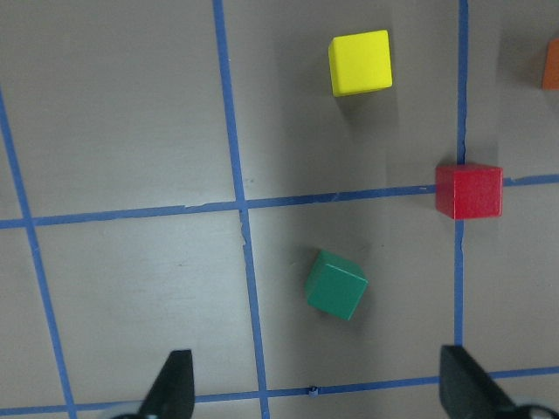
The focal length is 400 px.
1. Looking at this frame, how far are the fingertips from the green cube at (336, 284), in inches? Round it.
10
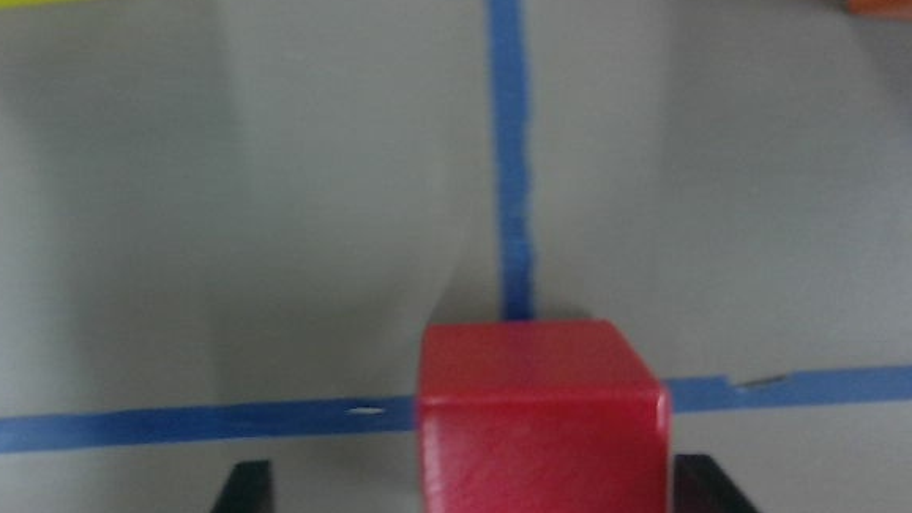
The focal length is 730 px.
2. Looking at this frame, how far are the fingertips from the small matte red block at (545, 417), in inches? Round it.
1
